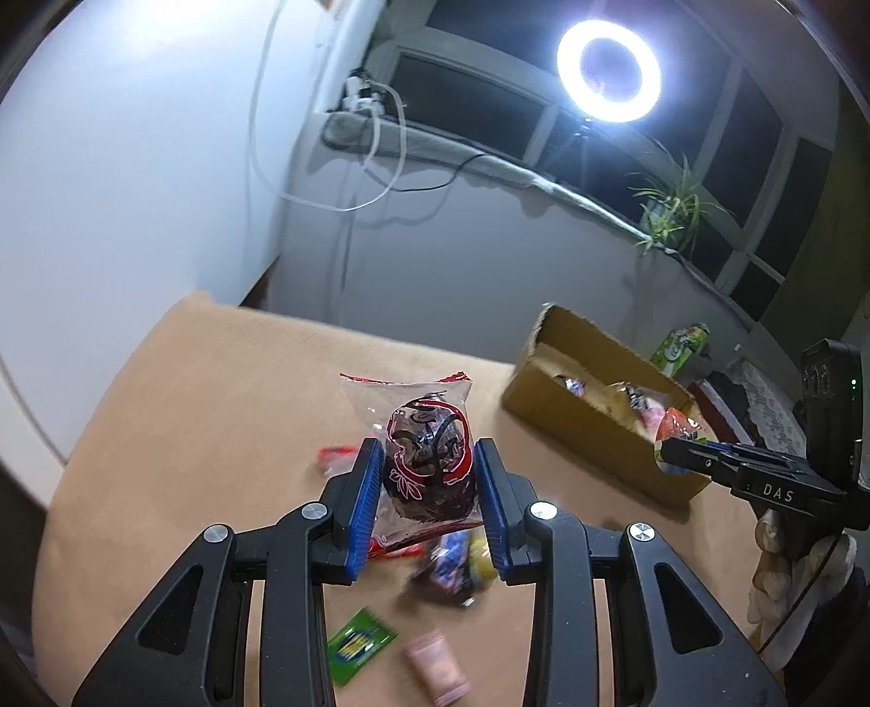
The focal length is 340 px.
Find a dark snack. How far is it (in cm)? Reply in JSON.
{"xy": [427, 470], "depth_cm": 10.1}
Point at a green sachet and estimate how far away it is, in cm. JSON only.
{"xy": [364, 634], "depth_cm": 13.2}
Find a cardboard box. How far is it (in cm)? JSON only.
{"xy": [566, 345], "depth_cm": 42.2}
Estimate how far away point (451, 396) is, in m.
0.121
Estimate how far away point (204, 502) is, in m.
0.160
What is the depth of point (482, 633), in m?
0.154
